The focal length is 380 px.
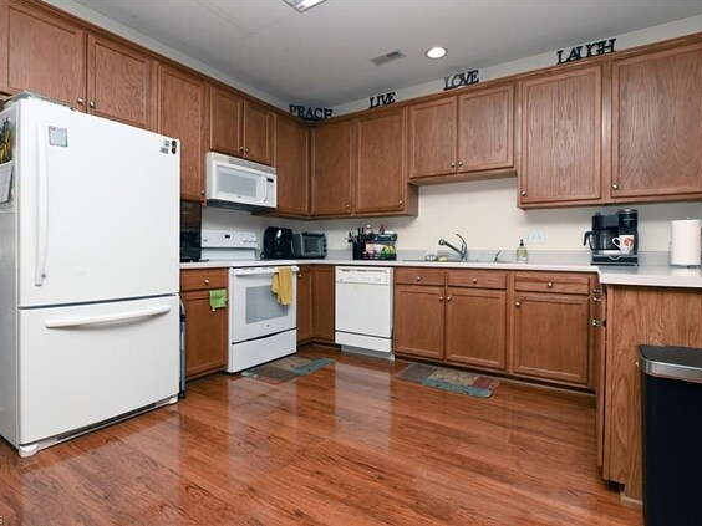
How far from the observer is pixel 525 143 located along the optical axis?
3.01 m

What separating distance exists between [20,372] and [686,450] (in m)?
2.61

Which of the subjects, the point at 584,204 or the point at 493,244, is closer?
the point at 584,204

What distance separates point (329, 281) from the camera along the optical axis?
373cm

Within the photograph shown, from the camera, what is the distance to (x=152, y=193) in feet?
7.40

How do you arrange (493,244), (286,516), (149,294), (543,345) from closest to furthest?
(286,516), (149,294), (543,345), (493,244)

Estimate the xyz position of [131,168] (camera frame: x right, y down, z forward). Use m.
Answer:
(-1.25, -0.54, 2.14)

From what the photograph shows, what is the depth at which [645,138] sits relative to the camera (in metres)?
2.60

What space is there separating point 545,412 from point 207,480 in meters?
1.95

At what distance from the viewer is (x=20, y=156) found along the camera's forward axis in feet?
5.64

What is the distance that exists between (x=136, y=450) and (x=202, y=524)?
705mm

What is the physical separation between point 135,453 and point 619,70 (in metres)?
3.79

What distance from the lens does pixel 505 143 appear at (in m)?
3.09

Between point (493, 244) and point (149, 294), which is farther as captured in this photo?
point (493, 244)

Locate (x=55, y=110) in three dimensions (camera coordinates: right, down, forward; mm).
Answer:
(-1427, -740, 1822)

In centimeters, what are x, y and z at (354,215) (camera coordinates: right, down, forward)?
(3, -49, 394)

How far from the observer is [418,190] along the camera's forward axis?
383cm

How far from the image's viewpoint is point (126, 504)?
4.76ft

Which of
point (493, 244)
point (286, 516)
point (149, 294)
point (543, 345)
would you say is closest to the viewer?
point (286, 516)

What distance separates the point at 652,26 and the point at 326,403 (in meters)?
3.53

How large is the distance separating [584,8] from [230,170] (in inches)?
111

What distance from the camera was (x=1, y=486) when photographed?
1543mm

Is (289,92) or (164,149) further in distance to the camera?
(289,92)
